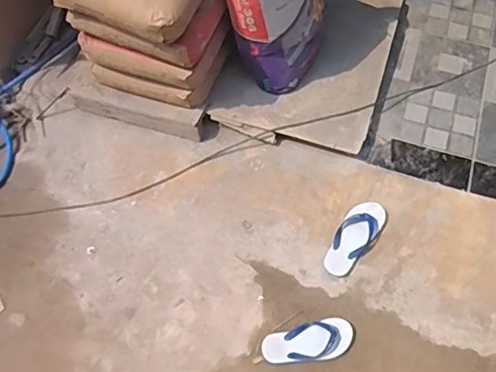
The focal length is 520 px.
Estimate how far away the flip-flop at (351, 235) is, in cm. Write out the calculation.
Edges: (377, 203), (329, 274)
Real span: about 26.1 cm
Span in the image = sqrt((377 - 329)^2 + (274 - 203)^2) = 86 px
Distance from the camera = focal length * real span / span in the image = 520 * 26.1 / 86 = 157.8 cm
